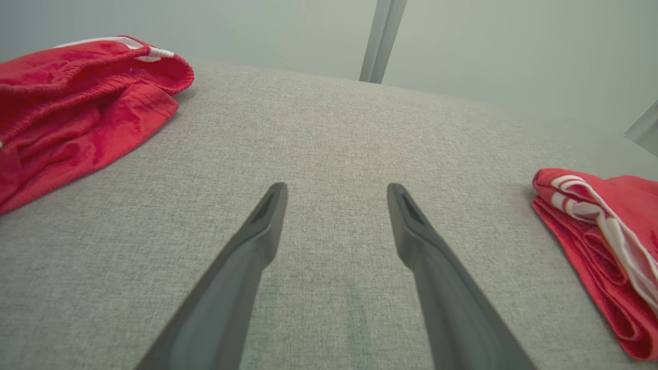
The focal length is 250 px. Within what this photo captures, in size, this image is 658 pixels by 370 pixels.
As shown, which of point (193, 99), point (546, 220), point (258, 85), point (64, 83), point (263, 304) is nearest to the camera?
point (263, 304)

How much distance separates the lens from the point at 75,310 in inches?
4.44

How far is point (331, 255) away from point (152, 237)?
0.342 feet

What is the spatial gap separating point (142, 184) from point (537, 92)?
3.495 feet

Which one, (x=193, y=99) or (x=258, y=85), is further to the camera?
(x=258, y=85)

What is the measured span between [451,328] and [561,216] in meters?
0.211

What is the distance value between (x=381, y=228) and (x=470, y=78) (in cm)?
76.4

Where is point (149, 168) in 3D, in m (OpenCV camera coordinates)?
(-0.126, -0.006, 0.176)

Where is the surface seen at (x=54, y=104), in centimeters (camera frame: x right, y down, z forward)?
(-17.5, -4.7, 15.1)

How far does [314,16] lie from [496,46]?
0.507 m

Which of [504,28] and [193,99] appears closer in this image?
[193,99]

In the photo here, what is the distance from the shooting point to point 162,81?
23.6 cm

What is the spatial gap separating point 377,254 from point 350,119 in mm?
154

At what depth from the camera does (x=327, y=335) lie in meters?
0.126

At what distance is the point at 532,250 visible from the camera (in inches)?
7.19

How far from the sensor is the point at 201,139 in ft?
0.676

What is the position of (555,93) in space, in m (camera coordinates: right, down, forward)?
(0.754, -0.281, 0.805)

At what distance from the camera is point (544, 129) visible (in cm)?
34.7

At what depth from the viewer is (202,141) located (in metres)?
0.204

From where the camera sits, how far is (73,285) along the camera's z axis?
0.119 metres

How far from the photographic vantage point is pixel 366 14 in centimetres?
59.4

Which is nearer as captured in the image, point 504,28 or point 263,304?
point 263,304

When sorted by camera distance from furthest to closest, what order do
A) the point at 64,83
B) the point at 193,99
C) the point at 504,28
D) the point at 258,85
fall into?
1. the point at 504,28
2. the point at 258,85
3. the point at 193,99
4. the point at 64,83
